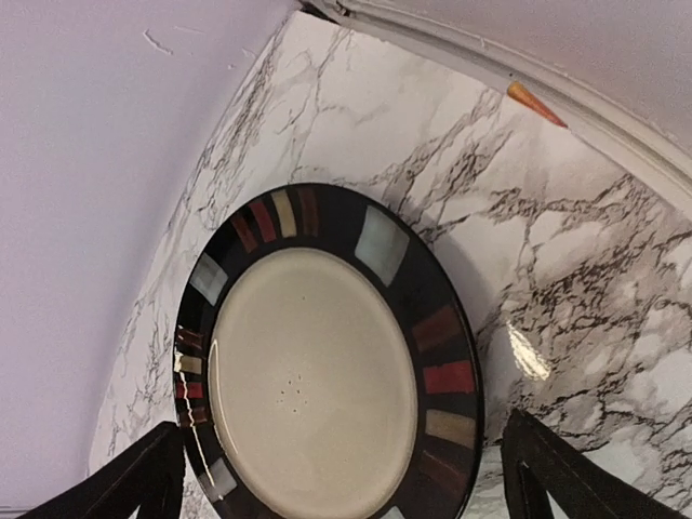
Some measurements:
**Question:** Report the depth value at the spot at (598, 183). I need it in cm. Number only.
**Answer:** 12.2

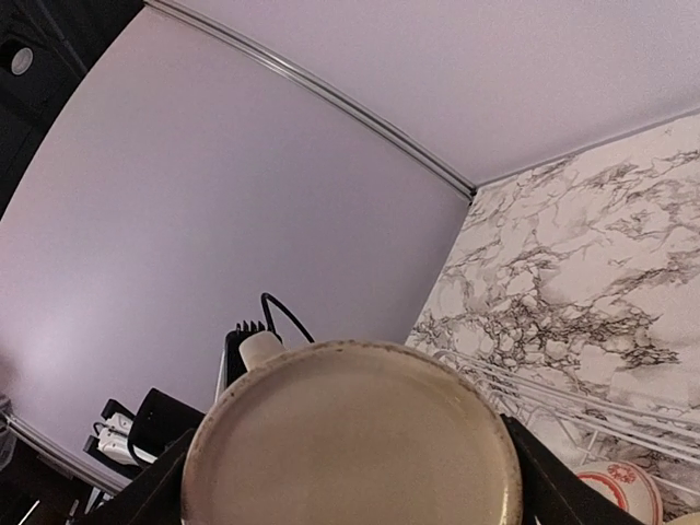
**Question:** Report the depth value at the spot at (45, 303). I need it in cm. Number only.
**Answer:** 63.2

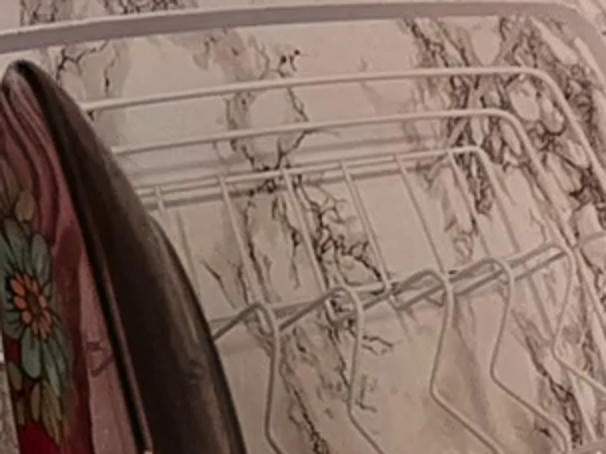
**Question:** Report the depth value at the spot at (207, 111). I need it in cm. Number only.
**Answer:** 34.3

